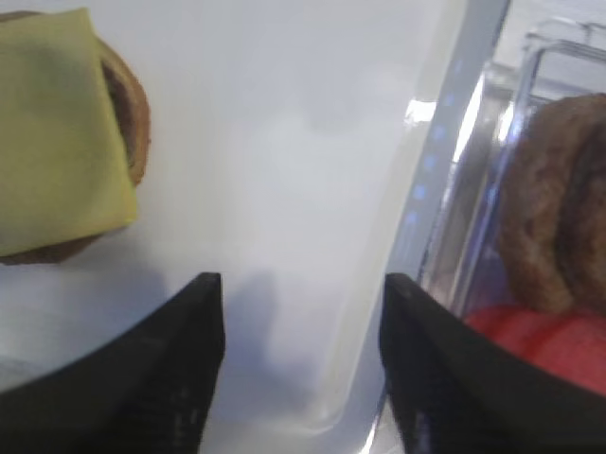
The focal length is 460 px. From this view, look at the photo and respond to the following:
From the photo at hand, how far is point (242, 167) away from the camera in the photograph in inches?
8.43

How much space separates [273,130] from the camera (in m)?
0.21

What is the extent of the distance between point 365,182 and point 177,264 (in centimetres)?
9.6

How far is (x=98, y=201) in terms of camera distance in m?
0.17

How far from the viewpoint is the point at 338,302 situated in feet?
0.72

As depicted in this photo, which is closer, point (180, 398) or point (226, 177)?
point (180, 398)

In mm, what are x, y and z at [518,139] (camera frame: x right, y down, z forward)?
(78, -27, 171)

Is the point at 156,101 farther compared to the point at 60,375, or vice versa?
the point at 156,101

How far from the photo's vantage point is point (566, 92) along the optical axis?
0.18 metres

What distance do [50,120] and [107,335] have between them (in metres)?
0.10

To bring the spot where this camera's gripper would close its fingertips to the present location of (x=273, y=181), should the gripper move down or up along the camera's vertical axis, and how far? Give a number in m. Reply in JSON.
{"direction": "up", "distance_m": 0.040}

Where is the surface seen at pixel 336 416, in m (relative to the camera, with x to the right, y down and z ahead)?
(0.015, 0.098, 0.223)

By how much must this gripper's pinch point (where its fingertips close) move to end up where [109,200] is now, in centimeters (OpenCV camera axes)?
(-7.2, -2.9, 4.9)

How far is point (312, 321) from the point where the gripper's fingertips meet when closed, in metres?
0.10

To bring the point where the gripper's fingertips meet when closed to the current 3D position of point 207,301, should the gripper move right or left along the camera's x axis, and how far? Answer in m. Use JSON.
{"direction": "left", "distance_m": 0.021}

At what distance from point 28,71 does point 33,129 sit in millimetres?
21

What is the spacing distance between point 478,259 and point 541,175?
6.8 centimetres

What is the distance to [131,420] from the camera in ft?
0.20

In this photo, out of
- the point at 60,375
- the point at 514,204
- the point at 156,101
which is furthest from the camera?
the point at 156,101

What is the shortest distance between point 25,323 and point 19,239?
65 millimetres

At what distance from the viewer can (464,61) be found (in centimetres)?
21.1

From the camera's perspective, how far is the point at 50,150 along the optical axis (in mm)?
170

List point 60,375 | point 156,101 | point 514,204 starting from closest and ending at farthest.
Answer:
1. point 60,375
2. point 514,204
3. point 156,101

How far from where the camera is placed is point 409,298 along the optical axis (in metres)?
0.10

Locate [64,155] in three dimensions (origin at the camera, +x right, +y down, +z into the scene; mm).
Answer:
(-88, -21, 170)

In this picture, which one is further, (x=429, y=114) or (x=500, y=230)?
(x=429, y=114)
